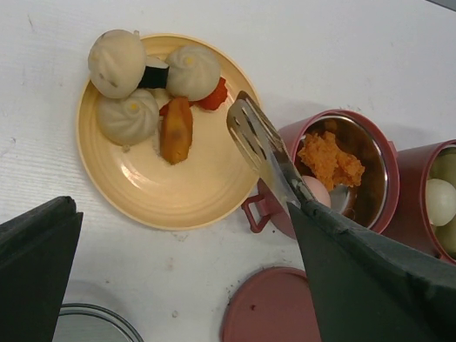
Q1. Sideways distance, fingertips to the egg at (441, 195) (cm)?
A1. right 29.3 cm

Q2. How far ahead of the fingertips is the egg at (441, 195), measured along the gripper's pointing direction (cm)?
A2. 17.5 cm

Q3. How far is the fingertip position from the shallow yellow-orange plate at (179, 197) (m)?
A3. 0.242 m

